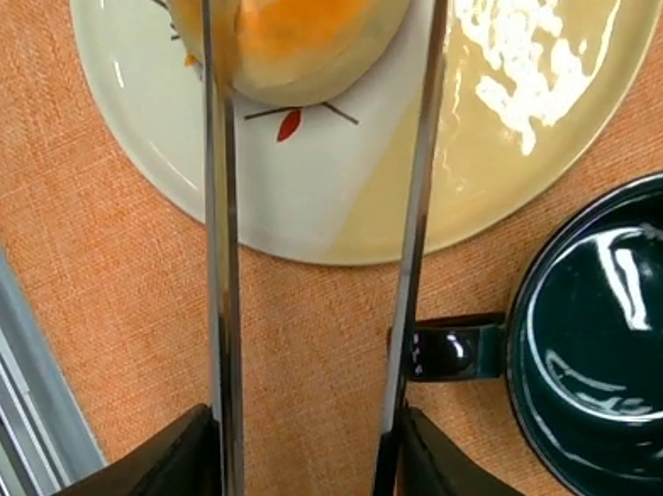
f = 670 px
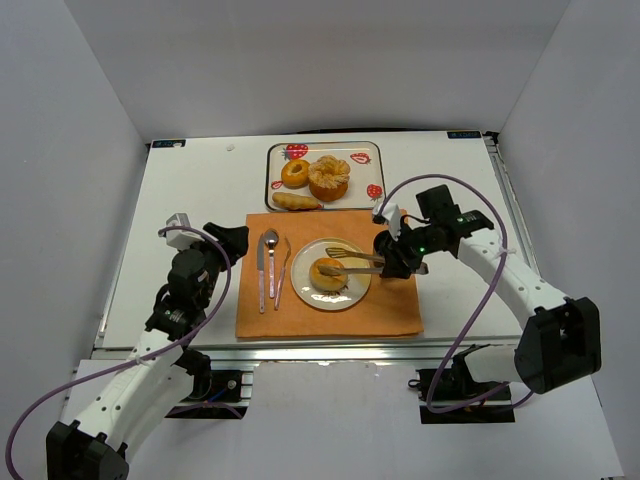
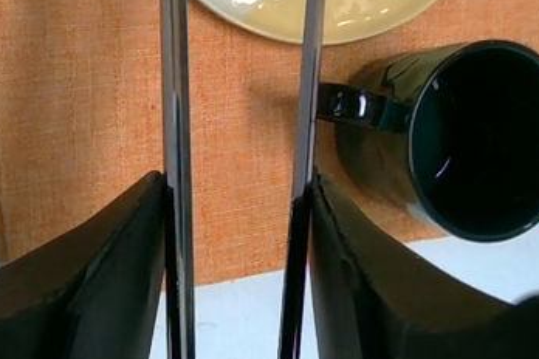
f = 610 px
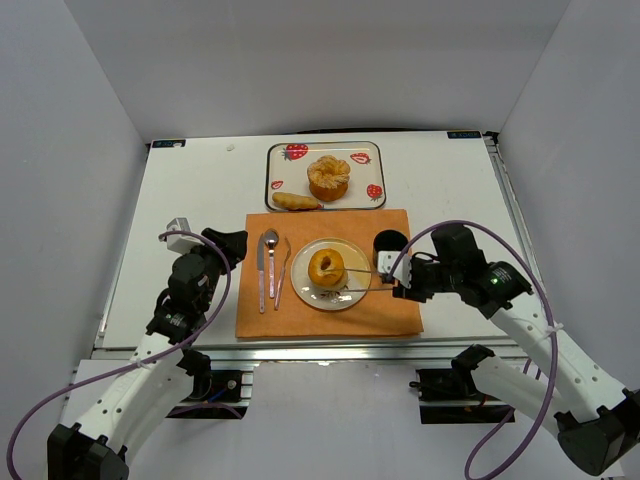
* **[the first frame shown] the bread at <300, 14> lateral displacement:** 0.004 m left.
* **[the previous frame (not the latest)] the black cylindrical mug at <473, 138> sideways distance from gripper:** 0.120 m right.
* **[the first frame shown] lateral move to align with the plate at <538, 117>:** 0.075 m right.
